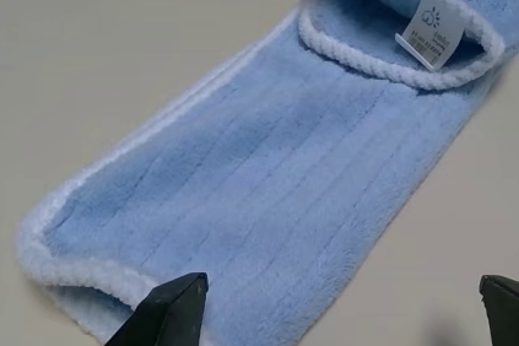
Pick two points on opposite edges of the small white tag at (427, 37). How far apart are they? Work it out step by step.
True span ~ 1.9 cm
Edges: (417, 57), (446, 5)
Span in pixels = sqrt((446 - 417)**2 + (57 - 5)**2) = 60 px
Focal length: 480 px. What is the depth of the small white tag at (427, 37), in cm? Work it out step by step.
Distance from the camera = focal length * true span / span in pixels = 480 * 1.9 / 60 = 15.2 cm
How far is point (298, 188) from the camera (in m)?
0.141
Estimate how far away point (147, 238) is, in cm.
12.9
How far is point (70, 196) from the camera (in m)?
0.127
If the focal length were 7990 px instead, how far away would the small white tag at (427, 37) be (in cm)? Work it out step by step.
Distance from the camera = focal length * true span / span in pixels = 7990 * 1.9 / 60 = 253.0 cm
